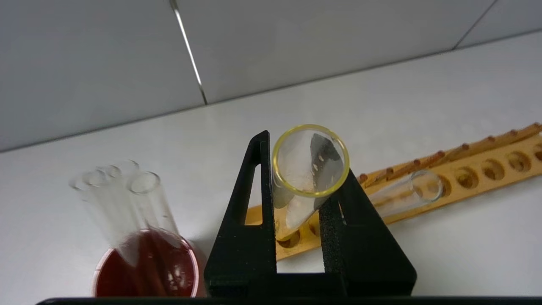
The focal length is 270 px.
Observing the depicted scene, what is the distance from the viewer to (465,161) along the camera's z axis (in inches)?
10.39

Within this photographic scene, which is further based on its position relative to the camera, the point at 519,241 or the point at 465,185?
the point at 519,241

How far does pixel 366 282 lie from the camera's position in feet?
0.21

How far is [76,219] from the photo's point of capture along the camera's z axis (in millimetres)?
320

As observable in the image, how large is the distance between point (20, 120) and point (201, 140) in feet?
0.68

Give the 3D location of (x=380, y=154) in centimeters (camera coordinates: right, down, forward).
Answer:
(14.8, 0.6, 35.8)

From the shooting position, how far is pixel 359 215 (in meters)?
0.08

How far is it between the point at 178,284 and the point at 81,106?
9.42 inches

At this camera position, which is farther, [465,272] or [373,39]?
[373,39]

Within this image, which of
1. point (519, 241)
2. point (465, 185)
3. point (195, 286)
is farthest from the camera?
point (519, 241)

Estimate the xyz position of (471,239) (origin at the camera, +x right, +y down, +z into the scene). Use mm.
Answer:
(240, 105, 319)

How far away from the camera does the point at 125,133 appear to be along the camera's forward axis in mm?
364

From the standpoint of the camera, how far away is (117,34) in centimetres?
25.3

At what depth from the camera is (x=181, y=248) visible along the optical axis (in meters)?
0.23

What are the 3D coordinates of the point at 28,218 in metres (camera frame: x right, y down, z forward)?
(-0.283, 0.080, 0.319)

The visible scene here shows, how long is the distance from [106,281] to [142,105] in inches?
8.30

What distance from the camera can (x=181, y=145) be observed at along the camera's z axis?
35.7 centimetres

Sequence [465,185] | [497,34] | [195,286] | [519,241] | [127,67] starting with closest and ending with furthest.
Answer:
[195,286], [465,185], [127,67], [519,241], [497,34]

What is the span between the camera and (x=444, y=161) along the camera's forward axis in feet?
0.96

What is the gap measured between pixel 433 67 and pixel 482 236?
0.25 metres

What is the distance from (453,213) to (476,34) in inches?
11.24

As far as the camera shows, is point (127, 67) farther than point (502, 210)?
No

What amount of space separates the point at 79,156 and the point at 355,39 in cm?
38.6
